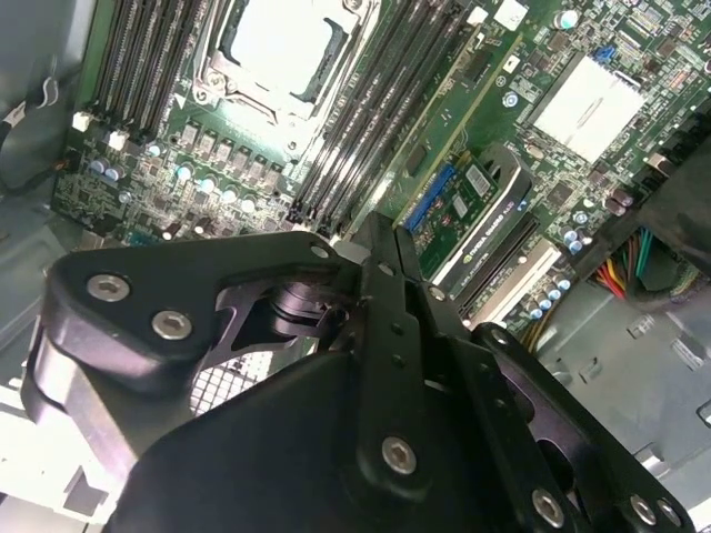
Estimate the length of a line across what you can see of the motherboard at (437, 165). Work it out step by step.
Physical span ≈ 35.0 cm
Opposite edges: (66, 165), (659, 165)
Span in pixels = 659 - 66 = 593 px
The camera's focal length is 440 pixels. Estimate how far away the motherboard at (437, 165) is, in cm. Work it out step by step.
Depth = focal length · physical span / span in pixels = 440 · 35.0 / 593 = 26.0 cm
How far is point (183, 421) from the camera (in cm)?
7.1
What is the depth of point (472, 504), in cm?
6.9
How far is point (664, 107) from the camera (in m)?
0.241
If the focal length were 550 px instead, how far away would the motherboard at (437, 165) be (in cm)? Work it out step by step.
Depth = focal length · physical span / span in pixels = 550 · 35.0 / 593 = 32.5 cm
